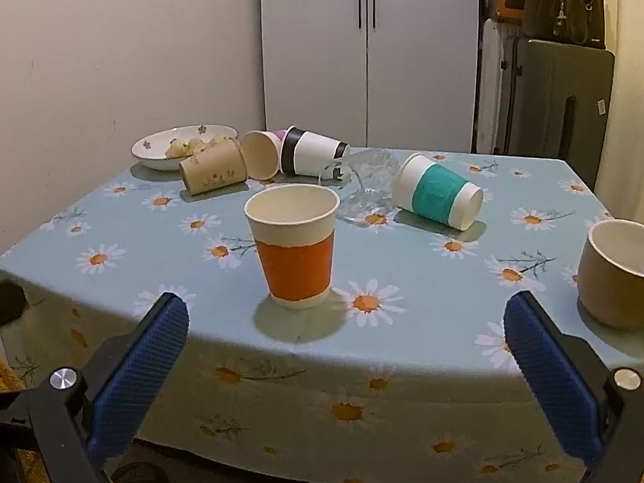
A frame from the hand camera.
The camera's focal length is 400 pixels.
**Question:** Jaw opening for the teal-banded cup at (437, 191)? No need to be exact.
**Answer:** The span of the teal-banded cup at (437, 191) from edge to edge is 6 centimeters.

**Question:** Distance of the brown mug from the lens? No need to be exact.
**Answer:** The range from the camera to the brown mug is 24 centimeters.

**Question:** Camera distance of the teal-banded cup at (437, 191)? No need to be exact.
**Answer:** From the look of it, the teal-banded cup at (437, 191) is 43 centimeters from the camera.

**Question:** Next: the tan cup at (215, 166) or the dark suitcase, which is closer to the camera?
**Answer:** Comparing how far the tan cup at (215, 166) and the dark suitcase are from the camera, the nearer is the tan cup.

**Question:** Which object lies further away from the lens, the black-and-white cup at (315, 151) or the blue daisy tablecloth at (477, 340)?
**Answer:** Out of the black-and-white cup at (315, 151) and the blue daisy tablecloth, the one further from the camera is the black-and-white cup.

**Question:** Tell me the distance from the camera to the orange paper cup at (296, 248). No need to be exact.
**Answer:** The orange paper cup at (296, 248) appears at a camera distance of 30 centimeters.

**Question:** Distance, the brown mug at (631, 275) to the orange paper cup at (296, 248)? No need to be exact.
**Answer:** The distance separating the brown mug and the orange paper cup at (296, 248) is roughly 26 centimeters.

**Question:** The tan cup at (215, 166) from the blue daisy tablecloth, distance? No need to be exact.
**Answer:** Measured in 3D, the distance from the tan cup at (215, 166) to the blue daisy tablecloth is 41 centimeters.

